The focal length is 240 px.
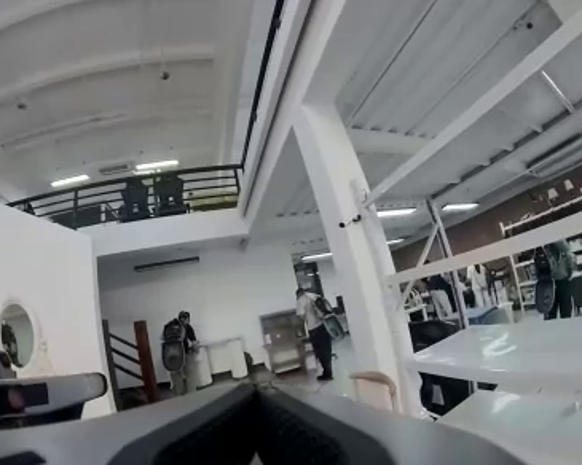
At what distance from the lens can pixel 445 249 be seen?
1.418m

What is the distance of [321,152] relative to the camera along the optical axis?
1.434 metres

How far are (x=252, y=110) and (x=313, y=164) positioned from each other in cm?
210.8

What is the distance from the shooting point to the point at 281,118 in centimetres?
190.0

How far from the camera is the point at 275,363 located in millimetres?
4190

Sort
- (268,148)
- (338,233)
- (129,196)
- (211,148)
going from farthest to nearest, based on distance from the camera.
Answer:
(211,148), (129,196), (268,148), (338,233)

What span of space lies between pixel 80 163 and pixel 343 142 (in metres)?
7.618

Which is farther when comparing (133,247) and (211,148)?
(211,148)

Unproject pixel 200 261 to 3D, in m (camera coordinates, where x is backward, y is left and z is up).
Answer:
(-4.287, 1.697, -0.533)

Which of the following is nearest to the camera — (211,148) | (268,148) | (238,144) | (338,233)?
(338,233)

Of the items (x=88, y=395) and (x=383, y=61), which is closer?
(x=88, y=395)

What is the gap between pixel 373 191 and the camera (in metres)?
1.203

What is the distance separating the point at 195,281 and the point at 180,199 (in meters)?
1.510

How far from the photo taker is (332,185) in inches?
53.88

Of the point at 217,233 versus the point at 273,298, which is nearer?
the point at 217,233

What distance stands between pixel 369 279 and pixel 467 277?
218.48 inches

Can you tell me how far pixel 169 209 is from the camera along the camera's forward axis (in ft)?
12.650

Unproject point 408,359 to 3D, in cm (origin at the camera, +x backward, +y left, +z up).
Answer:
(-106.8, -60.8, -61.0)

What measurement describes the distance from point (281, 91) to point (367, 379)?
79.21 inches

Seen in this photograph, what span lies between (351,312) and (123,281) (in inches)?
162.43

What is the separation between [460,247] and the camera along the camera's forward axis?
16.666 ft

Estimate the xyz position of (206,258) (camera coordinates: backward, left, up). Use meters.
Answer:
(-4.346, 1.587, -0.478)

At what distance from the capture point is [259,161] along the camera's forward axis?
2.558 m
